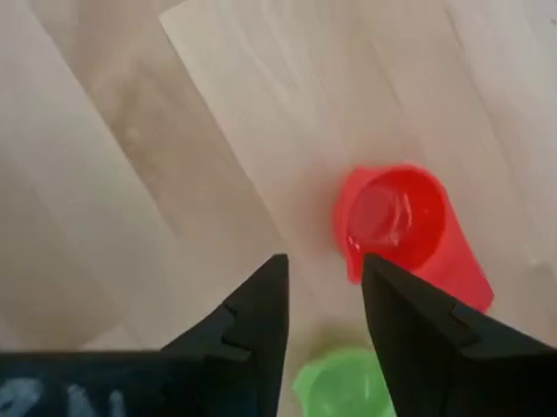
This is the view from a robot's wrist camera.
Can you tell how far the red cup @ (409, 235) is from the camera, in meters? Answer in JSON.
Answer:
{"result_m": 0.202}
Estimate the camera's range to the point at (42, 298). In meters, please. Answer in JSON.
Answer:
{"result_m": 0.187}
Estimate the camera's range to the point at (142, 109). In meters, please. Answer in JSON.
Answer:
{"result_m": 0.183}
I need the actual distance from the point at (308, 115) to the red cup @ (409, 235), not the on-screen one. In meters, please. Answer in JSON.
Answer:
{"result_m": 0.085}
